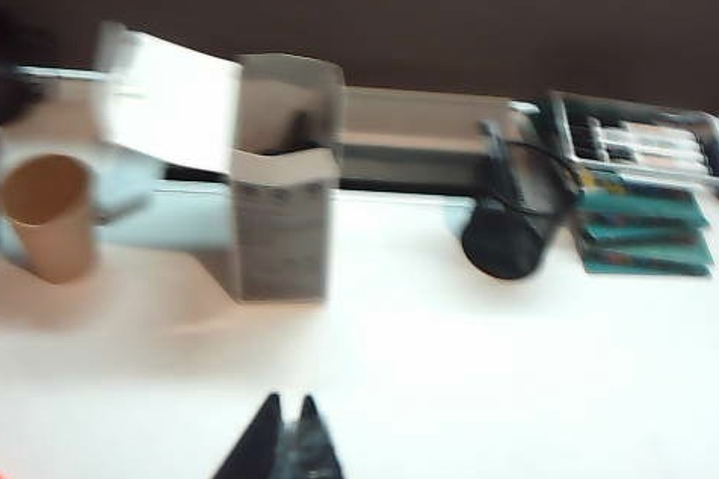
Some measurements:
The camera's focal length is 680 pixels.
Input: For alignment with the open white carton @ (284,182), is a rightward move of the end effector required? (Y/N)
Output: N
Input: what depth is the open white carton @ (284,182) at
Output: ~19.1 inches
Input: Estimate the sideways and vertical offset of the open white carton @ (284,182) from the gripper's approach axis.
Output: left by 1.8 inches / down by 7.0 inches
